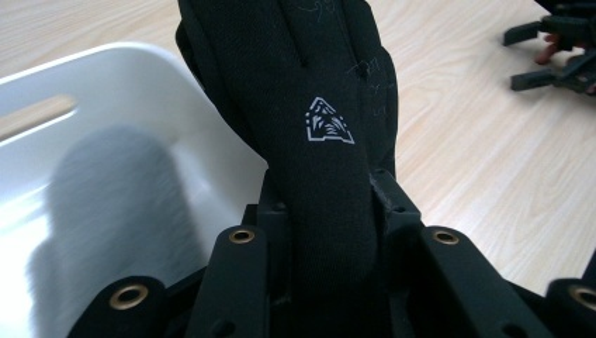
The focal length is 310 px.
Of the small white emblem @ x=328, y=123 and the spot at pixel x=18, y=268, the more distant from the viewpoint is the spot at pixel x=18, y=268.
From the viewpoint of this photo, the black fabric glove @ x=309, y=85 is 9.6cm away.
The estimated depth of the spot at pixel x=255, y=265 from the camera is 6.3cm.
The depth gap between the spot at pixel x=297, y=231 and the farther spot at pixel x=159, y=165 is 17.8cm.
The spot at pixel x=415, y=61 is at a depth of 38.3cm.
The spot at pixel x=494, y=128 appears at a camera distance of 36.4cm.
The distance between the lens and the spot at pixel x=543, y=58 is 42.9cm.
